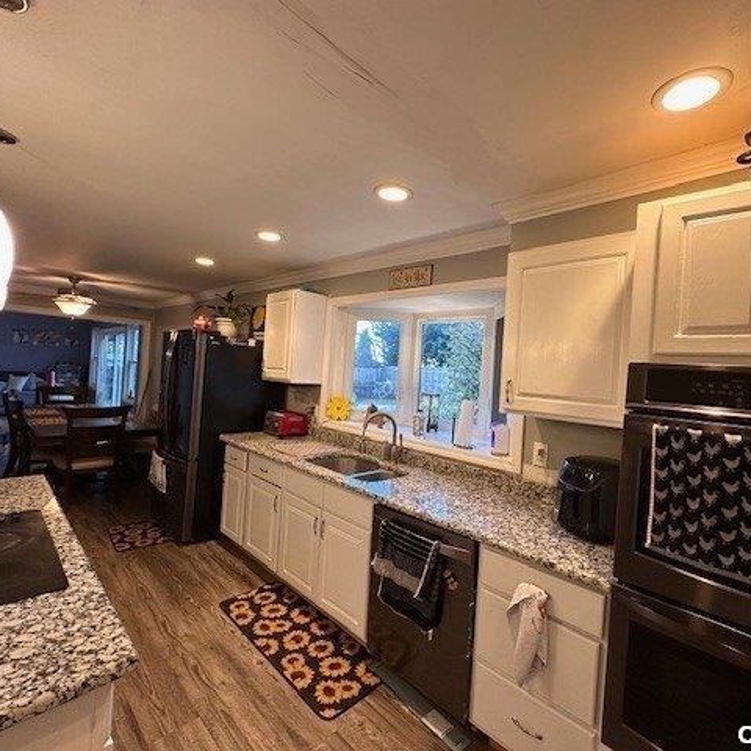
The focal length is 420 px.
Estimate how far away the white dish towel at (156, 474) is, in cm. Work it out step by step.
Edges: (157, 452), (157, 490)
True span ≈ 33.1 cm
Span in pixels = 490 - 452 = 38 px
Distance from the camera = focal length × true span / span in pixels = 420 × 33.1 / 38 = 365.8 cm
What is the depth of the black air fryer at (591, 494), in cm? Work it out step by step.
Edges: (587, 455), (587, 542)
True span ≈ 32.4 cm
Span in pixels = 542 - 455 = 87 px
Distance from the camera = focal length × true span / span in pixels = 420 × 32.4 / 87 = 156.4 cm
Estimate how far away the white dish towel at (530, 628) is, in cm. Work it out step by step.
Edges: (525, 581), (523, 685)
True span ≈ 34.9 cm
Span in pixels = √((525 - 523)² + (685 - 581)²) = 104 px
Distance from the camera = focal length × true span / span in pixels = 420 × 34.9 / 104 = 140.9 cm
